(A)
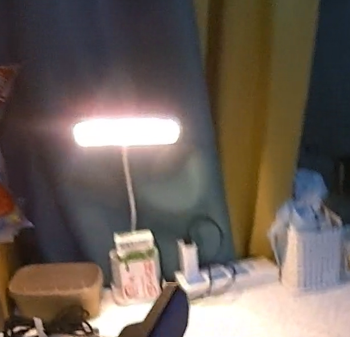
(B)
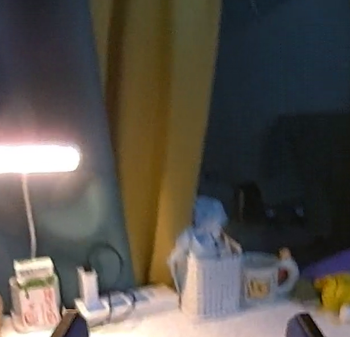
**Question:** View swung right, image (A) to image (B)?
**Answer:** yes

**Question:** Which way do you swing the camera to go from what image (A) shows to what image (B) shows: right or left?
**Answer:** right

